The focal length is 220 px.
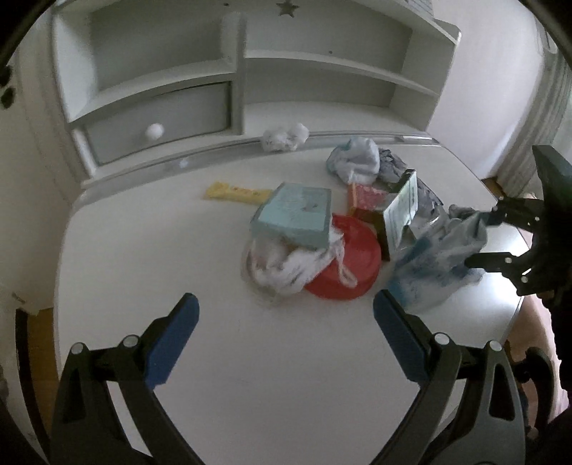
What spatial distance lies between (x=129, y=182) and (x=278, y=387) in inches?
11.27

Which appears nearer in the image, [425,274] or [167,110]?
[425,274]

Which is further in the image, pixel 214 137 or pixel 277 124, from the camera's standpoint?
pixel 277 124

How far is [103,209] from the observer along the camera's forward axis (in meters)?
0.20

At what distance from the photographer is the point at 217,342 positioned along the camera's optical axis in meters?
0.14

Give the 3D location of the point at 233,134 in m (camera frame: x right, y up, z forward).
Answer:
(-0.083, 0.155, 0.305)

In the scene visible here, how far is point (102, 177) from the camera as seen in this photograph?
0.23 meters

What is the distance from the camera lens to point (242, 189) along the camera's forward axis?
0.22 meters

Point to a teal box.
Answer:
[293, 211]

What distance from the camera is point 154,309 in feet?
0.49

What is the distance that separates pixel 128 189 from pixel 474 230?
387 millimetres

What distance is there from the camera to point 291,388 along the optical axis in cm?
12.9

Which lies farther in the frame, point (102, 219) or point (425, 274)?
point (102, 219)

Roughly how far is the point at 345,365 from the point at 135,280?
0.19 meters

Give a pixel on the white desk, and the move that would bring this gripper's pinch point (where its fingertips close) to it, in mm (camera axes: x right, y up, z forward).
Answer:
(179, 258), offset (-97, 14, 49)

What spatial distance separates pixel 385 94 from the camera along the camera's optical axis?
49.1 cm

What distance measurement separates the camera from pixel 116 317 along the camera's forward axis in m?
0.14

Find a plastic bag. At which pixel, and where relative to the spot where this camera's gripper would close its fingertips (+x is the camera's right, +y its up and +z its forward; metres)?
(440,258), offset (0.128, 0.016, 0.019)

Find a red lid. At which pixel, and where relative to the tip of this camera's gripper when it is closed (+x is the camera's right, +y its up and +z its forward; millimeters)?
[350, 261], offset (52, 13, 42)

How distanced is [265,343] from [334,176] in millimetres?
213

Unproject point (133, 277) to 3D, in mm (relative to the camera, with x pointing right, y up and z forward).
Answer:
(-139, -38, 160)
